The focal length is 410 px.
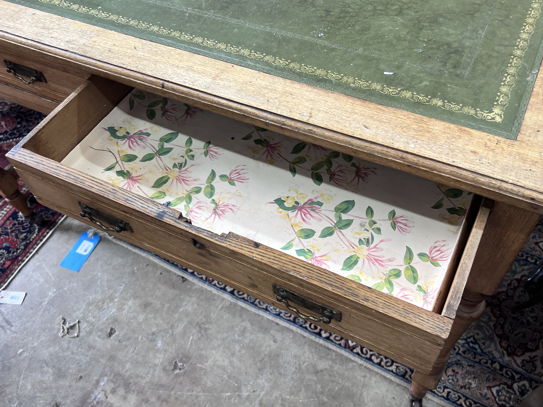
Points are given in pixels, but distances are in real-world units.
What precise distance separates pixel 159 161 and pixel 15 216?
0.74 metres

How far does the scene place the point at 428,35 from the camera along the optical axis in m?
0.70

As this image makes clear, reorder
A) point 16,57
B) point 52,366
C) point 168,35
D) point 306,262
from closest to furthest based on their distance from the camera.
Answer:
point 306,262
point 168,35
point 16,57
point 52,366

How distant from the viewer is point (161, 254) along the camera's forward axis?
763 millimetres

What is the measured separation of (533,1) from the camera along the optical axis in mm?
731

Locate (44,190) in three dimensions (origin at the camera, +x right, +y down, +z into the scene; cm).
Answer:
(-41, -2, 74)

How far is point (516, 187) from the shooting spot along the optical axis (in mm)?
519

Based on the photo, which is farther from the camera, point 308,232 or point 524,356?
point 524,356

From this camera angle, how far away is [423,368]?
23.9 inches

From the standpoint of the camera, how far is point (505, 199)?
0.53 meters

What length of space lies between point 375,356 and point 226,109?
0.76 meters

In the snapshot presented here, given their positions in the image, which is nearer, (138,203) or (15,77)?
(138,203)

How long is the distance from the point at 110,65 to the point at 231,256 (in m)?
0.38

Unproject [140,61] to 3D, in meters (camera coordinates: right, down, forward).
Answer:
(-0.22, -0.24, 0.68)

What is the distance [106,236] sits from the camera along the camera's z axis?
1.27 meters

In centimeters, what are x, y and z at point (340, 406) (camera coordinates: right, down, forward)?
(17, 49, 98)

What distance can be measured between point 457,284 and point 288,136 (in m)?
0.43

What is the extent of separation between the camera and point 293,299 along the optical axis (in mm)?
638

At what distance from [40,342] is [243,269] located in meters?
0.77

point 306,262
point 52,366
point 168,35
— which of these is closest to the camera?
point 306,262

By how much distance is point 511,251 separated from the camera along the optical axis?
655 mm

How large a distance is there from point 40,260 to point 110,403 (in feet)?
1.58

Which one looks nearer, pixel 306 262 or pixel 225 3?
pixel 306 262
